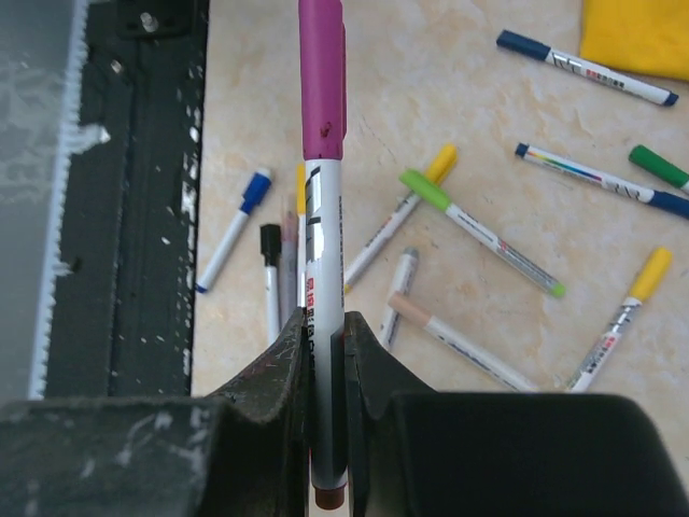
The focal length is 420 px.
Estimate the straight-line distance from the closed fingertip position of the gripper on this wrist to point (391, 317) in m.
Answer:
0.157

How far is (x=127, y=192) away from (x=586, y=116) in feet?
1.234

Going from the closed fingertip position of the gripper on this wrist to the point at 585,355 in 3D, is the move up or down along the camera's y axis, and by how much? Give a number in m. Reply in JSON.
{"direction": "down", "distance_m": 0.045}

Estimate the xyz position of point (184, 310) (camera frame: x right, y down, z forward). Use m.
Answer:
(-0.125, 0.038, 0.328)

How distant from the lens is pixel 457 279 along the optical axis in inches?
12.26

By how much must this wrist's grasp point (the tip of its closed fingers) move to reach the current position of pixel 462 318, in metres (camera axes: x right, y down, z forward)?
(0.089, 0.021, 0.157)

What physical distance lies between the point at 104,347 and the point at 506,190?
13.08 inches

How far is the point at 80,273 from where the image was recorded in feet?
1.114

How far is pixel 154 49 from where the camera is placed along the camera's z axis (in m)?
0.380

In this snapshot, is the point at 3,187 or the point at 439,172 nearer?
the point at 439,172

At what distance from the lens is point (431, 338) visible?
30.5 centimetres

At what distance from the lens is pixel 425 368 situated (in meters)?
0.301

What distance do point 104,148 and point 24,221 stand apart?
92mm

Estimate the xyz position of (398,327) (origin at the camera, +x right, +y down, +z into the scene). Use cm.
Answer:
(4.0, 4.8, 30.9)

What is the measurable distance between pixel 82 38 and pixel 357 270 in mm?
341

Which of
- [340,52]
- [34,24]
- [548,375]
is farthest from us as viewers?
[34,24]

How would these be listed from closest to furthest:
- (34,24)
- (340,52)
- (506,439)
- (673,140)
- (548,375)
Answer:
1. (506,439)
2. (340,52)
3. (548,375)
4. (673,140)
5. (34,24)

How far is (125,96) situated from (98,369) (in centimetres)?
23.5

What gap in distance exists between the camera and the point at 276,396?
77 mm

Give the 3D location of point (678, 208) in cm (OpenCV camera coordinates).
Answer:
(23.7, -3.8, 29.6)

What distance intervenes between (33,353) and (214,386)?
0.494 ft

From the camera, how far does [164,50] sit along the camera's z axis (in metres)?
0.380

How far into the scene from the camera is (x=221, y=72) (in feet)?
1.217

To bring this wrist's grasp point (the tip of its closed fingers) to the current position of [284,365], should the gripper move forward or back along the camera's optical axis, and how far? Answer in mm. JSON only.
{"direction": "back", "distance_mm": 54}

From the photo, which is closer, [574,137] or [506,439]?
[506,439]

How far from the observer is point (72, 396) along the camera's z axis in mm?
319
